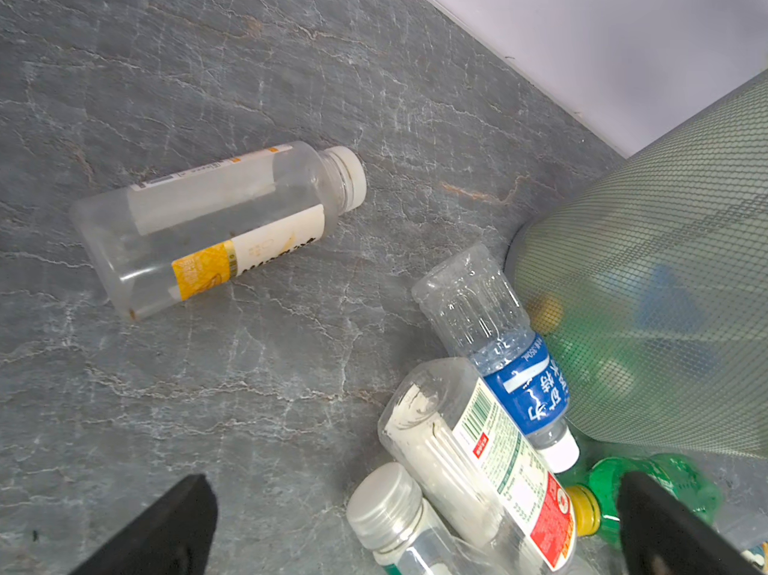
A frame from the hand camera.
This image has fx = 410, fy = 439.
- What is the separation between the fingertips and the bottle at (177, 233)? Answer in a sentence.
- The gap from the gripper tips to the bottle at (177, 233) is around 15.7 cm.
